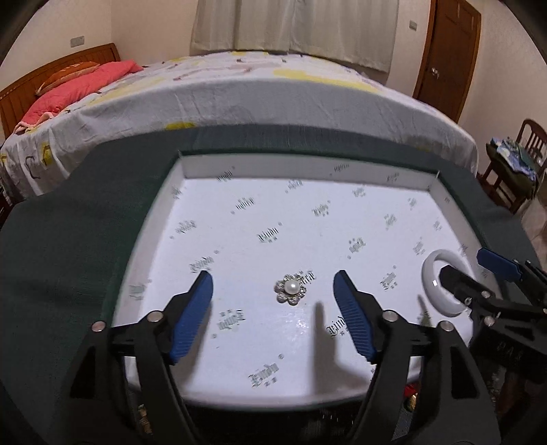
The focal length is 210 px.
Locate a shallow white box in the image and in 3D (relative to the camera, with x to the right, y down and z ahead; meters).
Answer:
(308,171), at (0.037, -0.053, 0.222)

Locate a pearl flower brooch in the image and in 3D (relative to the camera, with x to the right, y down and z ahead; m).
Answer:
(291, 289), at (0.012, 0.048, 0.141)

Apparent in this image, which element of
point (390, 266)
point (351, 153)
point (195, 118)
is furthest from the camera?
point (195, 118)

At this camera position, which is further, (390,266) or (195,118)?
(195,118)

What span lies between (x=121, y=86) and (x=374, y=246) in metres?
0.904

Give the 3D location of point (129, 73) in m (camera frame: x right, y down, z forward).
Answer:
(-0.943, -0.966, 0.869)

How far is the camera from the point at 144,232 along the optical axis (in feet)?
0.454

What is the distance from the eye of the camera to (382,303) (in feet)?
0.447

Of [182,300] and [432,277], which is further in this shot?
[432,277]

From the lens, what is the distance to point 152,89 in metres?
0.350

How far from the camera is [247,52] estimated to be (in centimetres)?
117.2

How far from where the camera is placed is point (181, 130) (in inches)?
14.01

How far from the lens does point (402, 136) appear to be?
39.0 centimetres

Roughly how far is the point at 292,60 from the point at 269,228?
1035 mm

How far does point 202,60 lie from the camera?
32.71 inches

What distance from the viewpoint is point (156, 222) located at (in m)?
0.158

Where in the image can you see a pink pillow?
[79,86]

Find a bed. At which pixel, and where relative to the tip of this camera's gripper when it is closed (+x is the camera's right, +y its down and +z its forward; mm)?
(256,99), offset (-33, -271, 232)

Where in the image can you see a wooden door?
(444, 55)

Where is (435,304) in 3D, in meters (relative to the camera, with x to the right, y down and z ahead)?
(0.138, 0.071, 0.130)

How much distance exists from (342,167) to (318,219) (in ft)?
0.242

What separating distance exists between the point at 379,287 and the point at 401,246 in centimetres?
5.6
